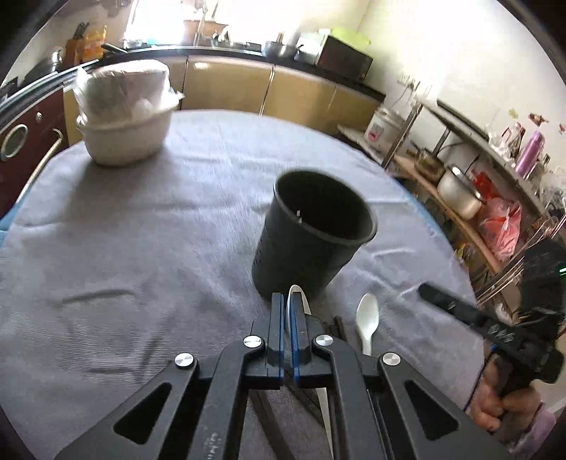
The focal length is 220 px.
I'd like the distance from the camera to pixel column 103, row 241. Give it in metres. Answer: 0.173 m
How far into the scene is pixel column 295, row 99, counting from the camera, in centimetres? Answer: 98.9 cm
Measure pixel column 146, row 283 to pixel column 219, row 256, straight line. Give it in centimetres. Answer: 7.8 cm
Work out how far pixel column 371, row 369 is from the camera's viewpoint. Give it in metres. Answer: 0.064 m
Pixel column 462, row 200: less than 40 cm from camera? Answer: no
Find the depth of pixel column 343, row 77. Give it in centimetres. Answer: 108.5 cm
